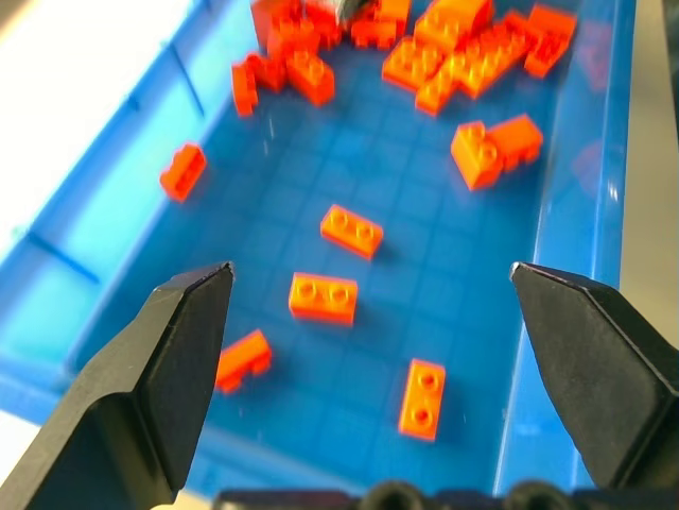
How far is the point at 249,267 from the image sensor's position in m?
0.215

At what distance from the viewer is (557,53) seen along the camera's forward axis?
10.33 inches

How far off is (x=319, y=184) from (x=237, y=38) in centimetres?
11.1

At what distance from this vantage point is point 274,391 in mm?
189

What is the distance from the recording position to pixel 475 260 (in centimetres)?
21.6

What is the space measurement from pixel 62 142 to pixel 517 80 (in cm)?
28.1

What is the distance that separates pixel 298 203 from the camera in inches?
9.08

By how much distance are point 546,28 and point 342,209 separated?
0.188 m

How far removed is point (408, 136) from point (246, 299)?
0.442 ft

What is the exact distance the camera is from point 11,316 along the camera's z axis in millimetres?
161

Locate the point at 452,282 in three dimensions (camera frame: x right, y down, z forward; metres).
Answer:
(0.057, 0.012, 0.212)

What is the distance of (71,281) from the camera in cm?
18.6

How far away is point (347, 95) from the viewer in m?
0.264

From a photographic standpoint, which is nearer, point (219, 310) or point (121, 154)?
point (219, 310)

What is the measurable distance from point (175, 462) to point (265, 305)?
13.8 centimetres

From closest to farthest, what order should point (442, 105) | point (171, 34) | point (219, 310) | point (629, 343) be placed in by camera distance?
point (629, 343) → point (219, 310) → point (171, 34) → point (442, 105)

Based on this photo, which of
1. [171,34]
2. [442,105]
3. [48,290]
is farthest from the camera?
[442,105]

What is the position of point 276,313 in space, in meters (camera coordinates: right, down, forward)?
(-0.031, 0.027, 0.204)

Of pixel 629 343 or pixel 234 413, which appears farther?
pixel 234 413

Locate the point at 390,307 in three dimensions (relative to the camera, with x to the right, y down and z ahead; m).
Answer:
(0.025, 0.024, 0.206)

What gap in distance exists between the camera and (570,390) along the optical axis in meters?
0.077

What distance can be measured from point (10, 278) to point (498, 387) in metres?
0.208

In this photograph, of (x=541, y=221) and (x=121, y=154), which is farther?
(x=541, y=221)
